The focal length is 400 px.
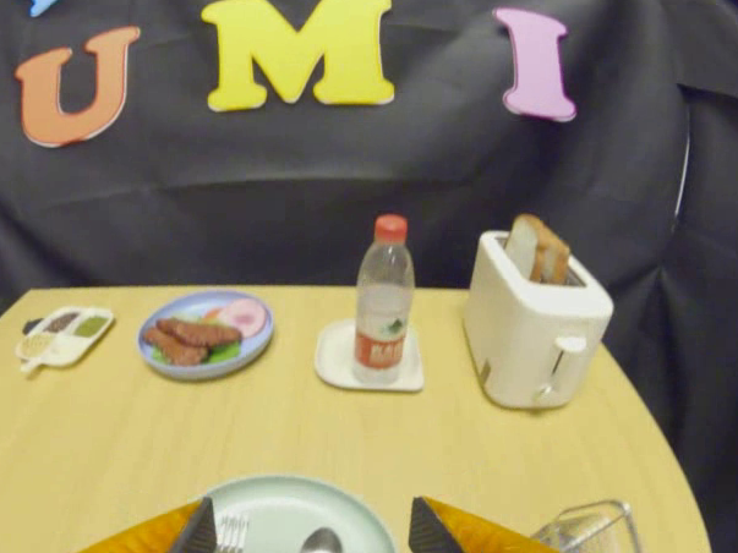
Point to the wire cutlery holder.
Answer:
(591, 527)

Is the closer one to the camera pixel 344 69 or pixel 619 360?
pixel 344 69

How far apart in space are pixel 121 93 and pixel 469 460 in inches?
36.17

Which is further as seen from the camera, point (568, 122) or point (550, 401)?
point (568, 122)

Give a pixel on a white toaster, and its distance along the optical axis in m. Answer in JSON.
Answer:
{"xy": [534, 339], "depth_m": 0.390}

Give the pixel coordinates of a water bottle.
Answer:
(383, 305)

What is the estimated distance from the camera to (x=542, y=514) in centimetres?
29.6

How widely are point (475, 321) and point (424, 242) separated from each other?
0.991ft

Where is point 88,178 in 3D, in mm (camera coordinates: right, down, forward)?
(-571, -271, 656)

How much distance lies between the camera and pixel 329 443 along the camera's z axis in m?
0.386

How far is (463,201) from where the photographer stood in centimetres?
76.8

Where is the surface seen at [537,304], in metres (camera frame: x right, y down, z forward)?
(0.174, 0.026, 0.379)

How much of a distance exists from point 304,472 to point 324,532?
85 mm

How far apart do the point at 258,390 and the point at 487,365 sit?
0.289 m

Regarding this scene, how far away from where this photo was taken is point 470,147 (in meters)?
0.718

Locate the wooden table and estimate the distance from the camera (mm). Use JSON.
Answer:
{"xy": [110, 438], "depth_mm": 344}

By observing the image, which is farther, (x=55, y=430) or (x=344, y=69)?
(x=344, y=69)

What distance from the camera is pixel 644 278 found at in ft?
2.650

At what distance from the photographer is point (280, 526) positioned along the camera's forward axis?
0.910ft

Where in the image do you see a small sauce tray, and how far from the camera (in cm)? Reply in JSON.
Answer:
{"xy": [64, 335], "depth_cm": 48.9}

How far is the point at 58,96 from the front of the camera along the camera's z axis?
0.557 meters

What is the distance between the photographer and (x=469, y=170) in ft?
2.432

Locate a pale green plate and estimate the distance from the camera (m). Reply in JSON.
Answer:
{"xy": [354, 536], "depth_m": 0.272}
